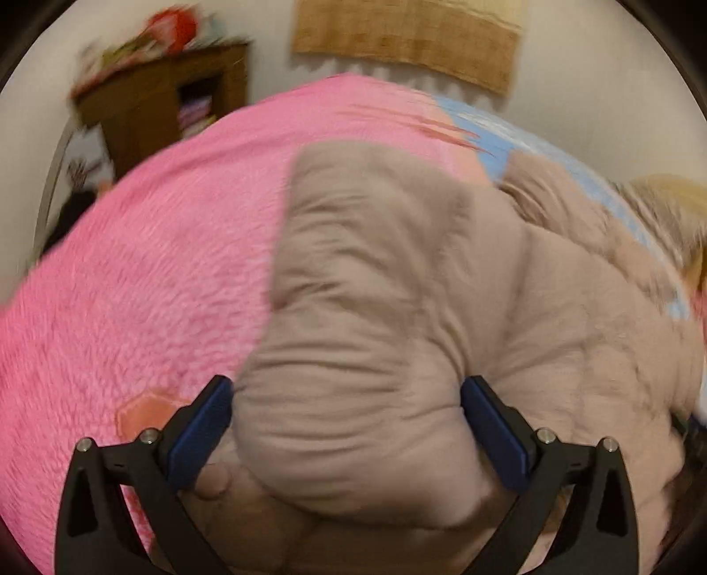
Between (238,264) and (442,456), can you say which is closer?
(442,456)

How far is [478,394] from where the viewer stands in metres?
0.092

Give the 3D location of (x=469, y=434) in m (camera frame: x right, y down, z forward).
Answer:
(0.048, 0.051, 0.087)

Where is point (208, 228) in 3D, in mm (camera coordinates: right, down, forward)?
(-93, -50, 164)

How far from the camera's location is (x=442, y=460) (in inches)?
2.92

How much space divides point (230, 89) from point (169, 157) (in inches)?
68.79

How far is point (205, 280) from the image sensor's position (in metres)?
0.140

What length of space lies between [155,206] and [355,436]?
0.733 ft

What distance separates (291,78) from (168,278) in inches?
82.05

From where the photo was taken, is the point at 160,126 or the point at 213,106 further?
the point at 213,106

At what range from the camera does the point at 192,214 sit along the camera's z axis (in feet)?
0.560

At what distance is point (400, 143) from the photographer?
11.09 inches

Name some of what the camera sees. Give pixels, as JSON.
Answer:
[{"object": "snap button", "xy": [214, 482]}]

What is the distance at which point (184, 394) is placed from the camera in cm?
10.5

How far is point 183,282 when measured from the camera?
0.448 ft

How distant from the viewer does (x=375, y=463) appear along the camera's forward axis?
0.072 metres

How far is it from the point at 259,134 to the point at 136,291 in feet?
0.752

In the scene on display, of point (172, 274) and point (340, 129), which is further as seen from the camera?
point (340, 129)
